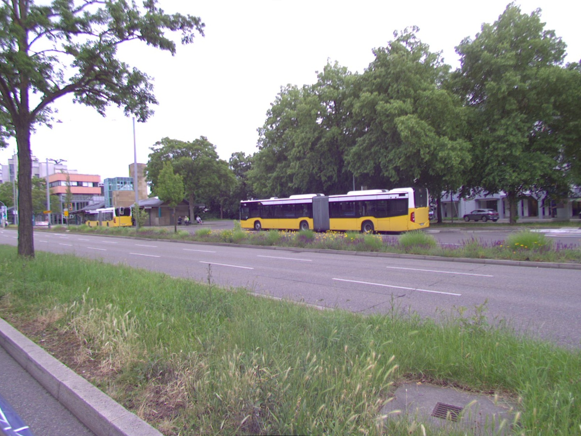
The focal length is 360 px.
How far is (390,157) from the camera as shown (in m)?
26.5

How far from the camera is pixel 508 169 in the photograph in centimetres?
2527

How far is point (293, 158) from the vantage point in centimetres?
3328

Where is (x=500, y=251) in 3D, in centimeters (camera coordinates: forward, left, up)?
(1305, -740, -115)

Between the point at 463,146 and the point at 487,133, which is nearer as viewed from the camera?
the point at 463,146

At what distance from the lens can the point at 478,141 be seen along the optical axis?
26638 millimetres

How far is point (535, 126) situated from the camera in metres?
27.3

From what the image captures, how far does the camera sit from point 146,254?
56.9ft

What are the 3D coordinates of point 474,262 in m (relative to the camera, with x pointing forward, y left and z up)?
(12.57, -6.26, -1.48)

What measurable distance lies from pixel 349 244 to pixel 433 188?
15943 millimetres

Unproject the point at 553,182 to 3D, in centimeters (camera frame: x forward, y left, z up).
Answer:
(2805, -1989, 259)

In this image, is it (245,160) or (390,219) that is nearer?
(390,219)

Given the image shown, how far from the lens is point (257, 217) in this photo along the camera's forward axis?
3414 cm

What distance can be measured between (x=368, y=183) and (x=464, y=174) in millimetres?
7533

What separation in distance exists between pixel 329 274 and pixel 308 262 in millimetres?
2761

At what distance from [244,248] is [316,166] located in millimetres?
13855

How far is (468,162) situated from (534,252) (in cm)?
1459

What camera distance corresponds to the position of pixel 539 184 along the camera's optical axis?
25750 mm

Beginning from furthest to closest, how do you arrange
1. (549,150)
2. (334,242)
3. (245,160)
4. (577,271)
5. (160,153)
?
(245,160) > (160,153) > (549,150) > (334,242) > (577,271)

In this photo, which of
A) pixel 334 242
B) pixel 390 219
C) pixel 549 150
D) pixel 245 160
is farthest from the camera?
pixel 245 160

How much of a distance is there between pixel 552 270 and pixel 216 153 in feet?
149

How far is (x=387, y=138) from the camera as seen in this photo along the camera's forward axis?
88.8 feet

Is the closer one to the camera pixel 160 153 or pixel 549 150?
pixel 549 150
